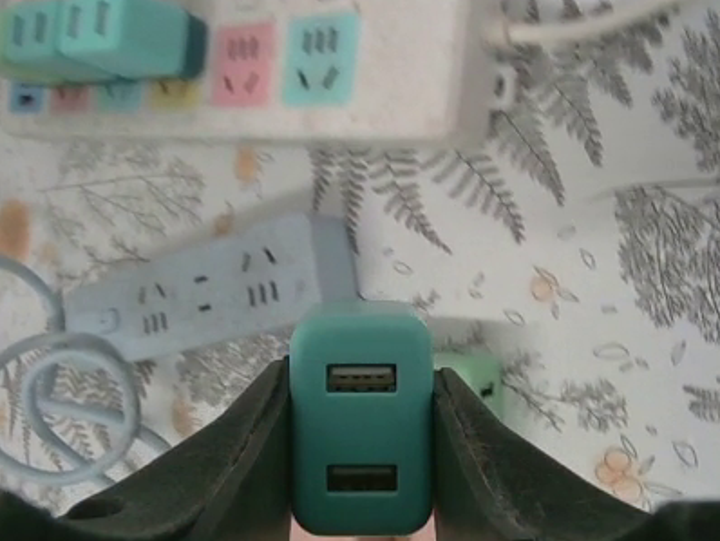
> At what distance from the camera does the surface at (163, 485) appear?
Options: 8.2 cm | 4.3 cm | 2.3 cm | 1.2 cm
8.2 cm
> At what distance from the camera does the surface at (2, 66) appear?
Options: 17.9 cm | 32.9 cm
32.9 cm
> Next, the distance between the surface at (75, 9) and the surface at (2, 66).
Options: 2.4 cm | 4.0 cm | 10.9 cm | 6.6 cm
6.6 cm
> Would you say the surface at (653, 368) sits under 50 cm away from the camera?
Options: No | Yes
Yes
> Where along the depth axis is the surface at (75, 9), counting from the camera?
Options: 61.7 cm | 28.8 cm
28.8 cm
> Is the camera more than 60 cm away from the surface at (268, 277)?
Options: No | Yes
No
